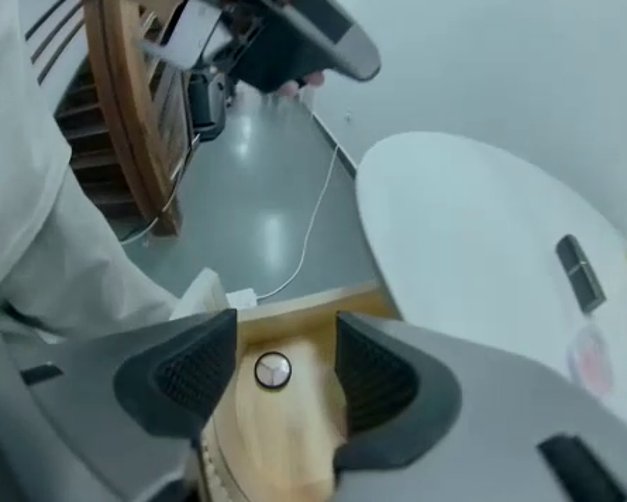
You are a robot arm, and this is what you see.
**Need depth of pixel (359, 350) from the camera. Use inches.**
Pixel (359, 350) appears at a camera distance of 3.4 inches.

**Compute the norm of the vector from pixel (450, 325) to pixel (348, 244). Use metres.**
Between pixel (450, 325) and pixel (348, 244), the distance is 1.098 metres.

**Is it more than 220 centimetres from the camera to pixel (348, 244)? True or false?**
false

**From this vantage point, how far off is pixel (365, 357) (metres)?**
From the lens, pixel (365, 357) is about 0.082 metres away.

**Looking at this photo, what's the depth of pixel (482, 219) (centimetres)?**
The estimated depth of pixel (482, 219) from the camera is 17.0 centimetres.

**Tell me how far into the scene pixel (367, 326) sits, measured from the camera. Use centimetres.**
The depth of pixel (367, 326) is 8.8 centimetres.

